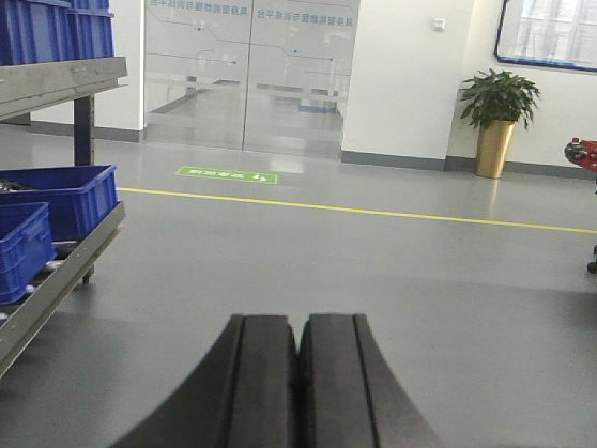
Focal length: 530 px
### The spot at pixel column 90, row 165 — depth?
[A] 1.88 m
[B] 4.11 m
A

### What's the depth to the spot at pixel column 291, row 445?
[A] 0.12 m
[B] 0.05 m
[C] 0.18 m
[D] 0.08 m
D

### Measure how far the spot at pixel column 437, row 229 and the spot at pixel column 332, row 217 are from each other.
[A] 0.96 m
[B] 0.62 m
B

